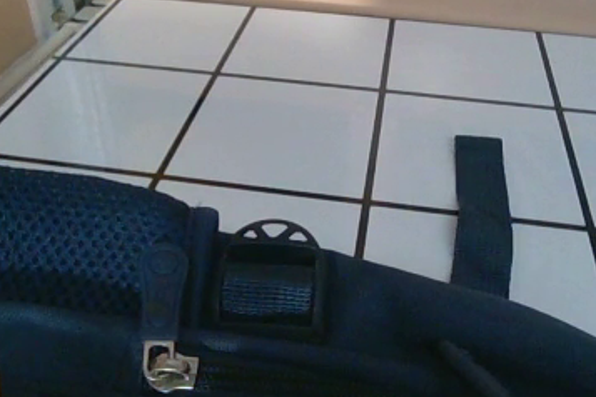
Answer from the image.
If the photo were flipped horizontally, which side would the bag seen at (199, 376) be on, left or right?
Right
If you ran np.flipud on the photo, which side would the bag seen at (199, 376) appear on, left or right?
Left
